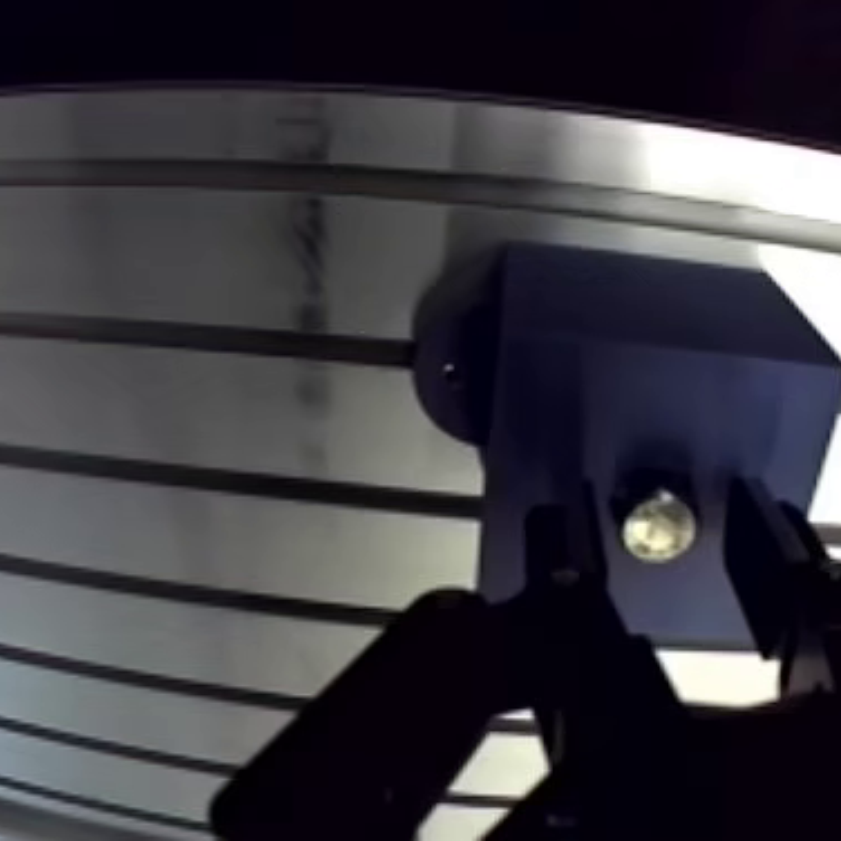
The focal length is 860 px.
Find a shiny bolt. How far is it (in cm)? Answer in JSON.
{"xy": [660, 517], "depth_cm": 17.8}
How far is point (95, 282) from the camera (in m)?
0.236
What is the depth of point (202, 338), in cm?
24.9
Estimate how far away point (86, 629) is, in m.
0.301
